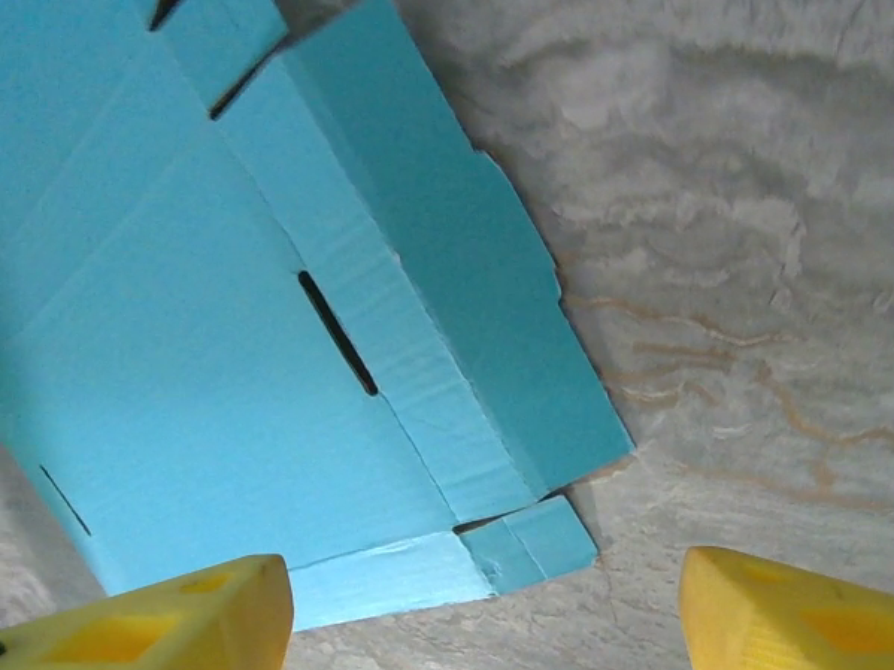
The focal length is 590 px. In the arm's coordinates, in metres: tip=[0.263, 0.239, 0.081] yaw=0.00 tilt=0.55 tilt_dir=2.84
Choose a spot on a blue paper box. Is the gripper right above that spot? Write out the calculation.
Blue paper box: pixel (287, 336)
Going straight down, the gripper lands at: (611, 436)
Gap right in the image ≈ -0.090 m
Gap up in the image ≈ 0.021 m
Image right, in the arm's axes = (cos(yaw), sin(yaw)) = (cos(0.00), sin(0.00)) = (1.000, 0.000)
Image up, in the arm's axes = (-sin(yaw), cos(yaw)) = (0.000, 1.000)
Move = gap right × image right + gap up × image up = -0.090 × (1.000, 0.000) + 0.021 × (0.000, 1.000) = (-0.090, 0.021) m
Target = tip + move = (0.263, 0.239) + (-0.090, 0.021) = (0.173, 0.260) m
Distance to move = √((-0.090)² + 0.021²) = 0.092 m
Lined up (within 0.02 m)? 0.092 ≥ 0.02, so no
